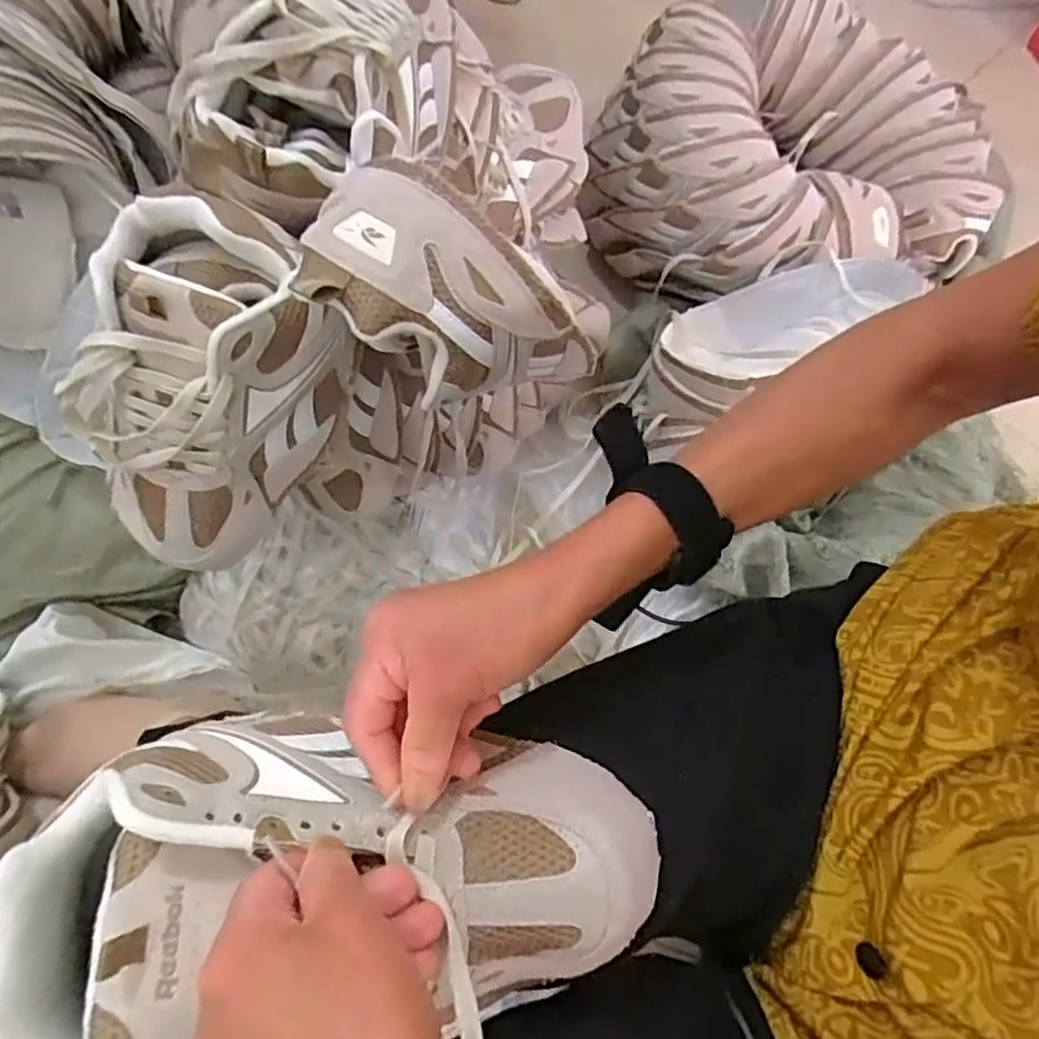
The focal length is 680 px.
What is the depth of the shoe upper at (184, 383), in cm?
42.7
